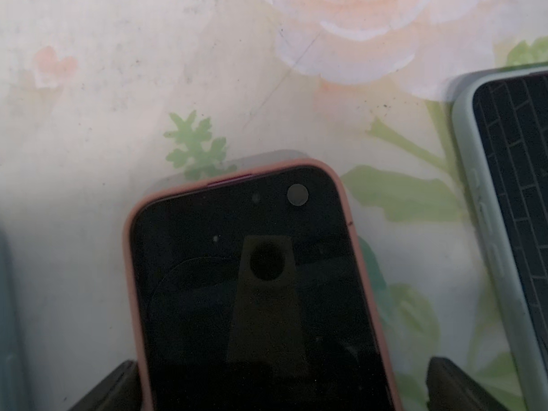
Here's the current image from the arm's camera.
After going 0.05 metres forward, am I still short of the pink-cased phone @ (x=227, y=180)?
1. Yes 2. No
2
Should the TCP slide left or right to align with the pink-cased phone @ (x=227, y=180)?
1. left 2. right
1
